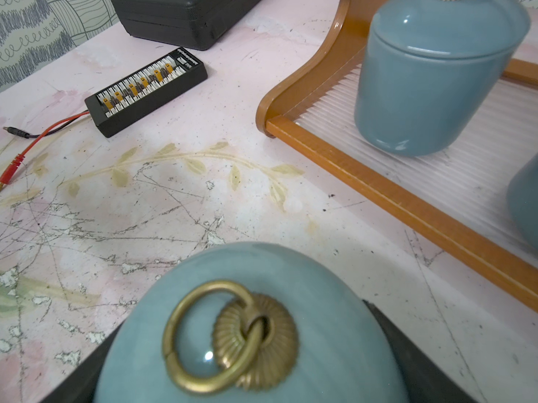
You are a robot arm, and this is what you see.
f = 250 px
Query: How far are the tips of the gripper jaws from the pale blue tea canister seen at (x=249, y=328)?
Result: 1.6 inches
